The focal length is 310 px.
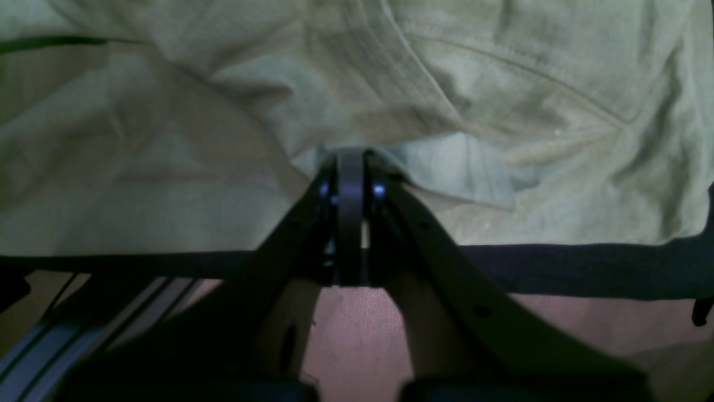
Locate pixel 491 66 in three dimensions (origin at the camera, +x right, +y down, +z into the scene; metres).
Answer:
(0.056, -0.057, 0.130)

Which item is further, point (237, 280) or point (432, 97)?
point (432, 97)

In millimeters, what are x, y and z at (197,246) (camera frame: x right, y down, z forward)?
(-84, 24, 159)

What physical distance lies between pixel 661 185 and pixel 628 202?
0.63 inches

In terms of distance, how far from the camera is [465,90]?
0.435ft

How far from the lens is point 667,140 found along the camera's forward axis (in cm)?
14.1

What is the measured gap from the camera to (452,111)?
0.447ft

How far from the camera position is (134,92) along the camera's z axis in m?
0.135

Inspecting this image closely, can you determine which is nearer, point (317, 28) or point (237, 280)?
point (237, 280)

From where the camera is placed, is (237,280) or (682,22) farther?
(682,22)

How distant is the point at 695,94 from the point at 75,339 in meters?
0.408

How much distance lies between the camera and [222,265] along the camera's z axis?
163 millimetres

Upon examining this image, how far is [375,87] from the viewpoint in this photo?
13.4 cm

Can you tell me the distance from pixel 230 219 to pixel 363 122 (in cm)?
8.3

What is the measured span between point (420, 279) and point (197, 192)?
0.127 meters

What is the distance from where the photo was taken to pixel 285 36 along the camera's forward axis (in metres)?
0.128

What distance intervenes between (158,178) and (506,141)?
0.553 feet

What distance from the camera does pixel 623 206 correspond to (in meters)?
0.154

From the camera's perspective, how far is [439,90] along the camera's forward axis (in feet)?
0.432

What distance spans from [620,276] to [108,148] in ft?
0.918

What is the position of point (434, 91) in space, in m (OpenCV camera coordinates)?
(0.033, -0.047, 0.131)
